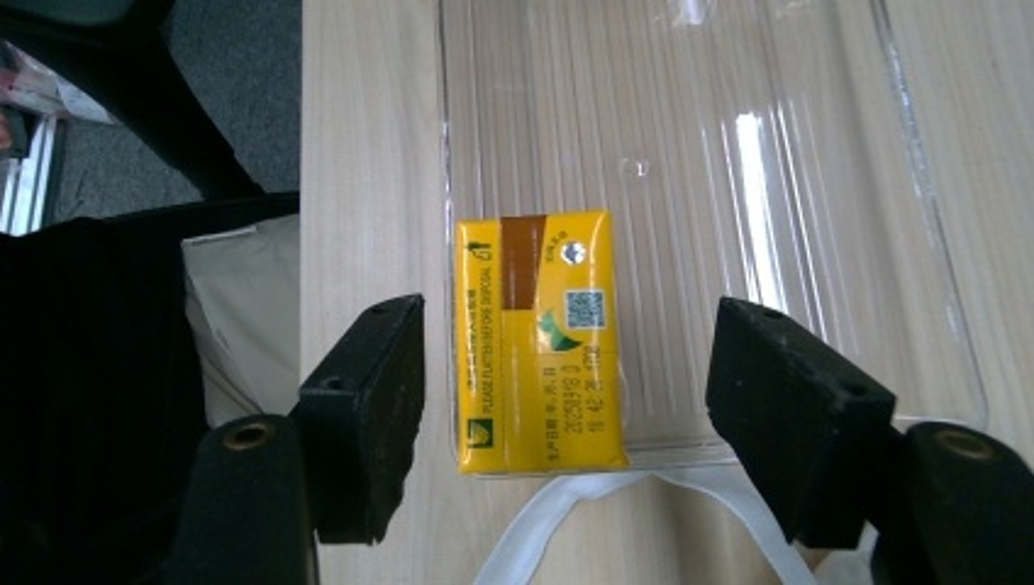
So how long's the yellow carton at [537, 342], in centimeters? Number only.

6.2

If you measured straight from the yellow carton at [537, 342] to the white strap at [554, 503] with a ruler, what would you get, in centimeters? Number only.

11.6

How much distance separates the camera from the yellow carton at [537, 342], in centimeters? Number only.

12.8

